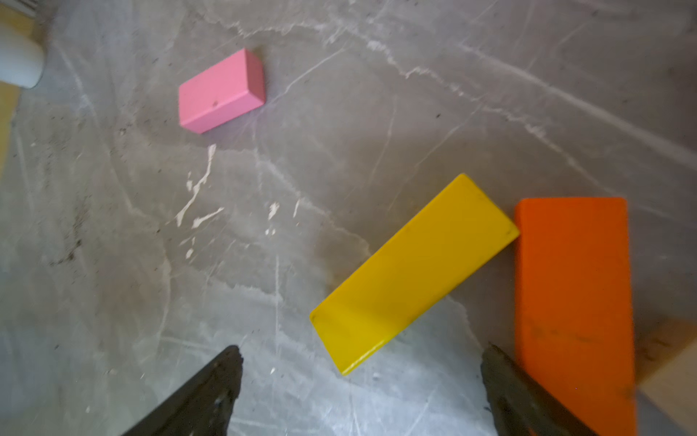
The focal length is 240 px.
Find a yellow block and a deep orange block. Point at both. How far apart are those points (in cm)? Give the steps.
Yellow block: pixel (413, 273), depth ≈ 9.3 cm
Deep orange block: pixel (573, 287), depth ≈ 8.0 cm
Offset in the image plane ≈ 4.9 cm
Depth offset = 9.3 - 8.0 = 1.3 cm
Distance = √(offset in the image plane² + depth offset²) = √(4.9² + 1.3²) = 5.1 cm
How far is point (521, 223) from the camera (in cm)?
8.7
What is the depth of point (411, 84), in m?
0.13
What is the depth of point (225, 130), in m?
0.17
